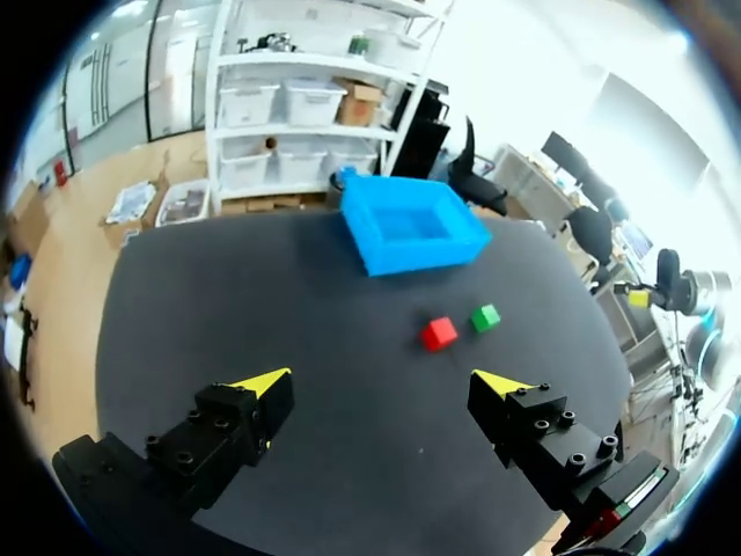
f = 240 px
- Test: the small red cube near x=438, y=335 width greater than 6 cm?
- No
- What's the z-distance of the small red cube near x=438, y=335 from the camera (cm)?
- 29.6 cm
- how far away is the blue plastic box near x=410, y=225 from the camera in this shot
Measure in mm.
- 461 mm
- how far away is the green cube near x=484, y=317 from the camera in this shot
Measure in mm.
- 344 mm
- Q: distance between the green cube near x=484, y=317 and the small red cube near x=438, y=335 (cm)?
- 9.8 cm
